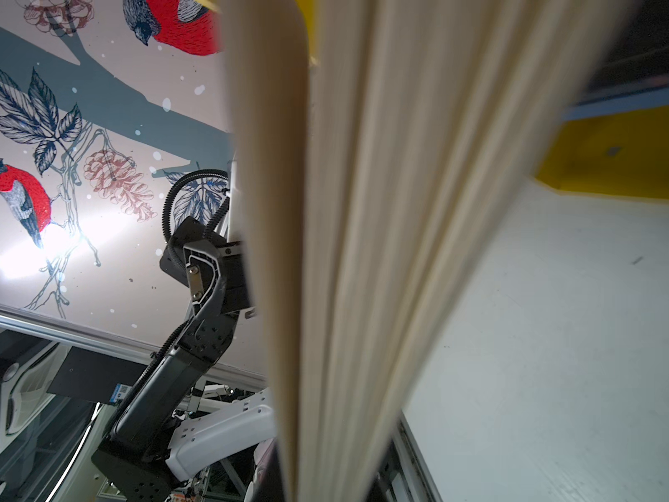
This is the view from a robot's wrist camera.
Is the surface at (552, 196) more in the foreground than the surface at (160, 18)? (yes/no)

yes

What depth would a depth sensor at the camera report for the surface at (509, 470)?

26.6 centimeters

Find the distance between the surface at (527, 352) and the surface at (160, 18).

78.4 centimeters

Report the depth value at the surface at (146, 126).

58.1 centimeters

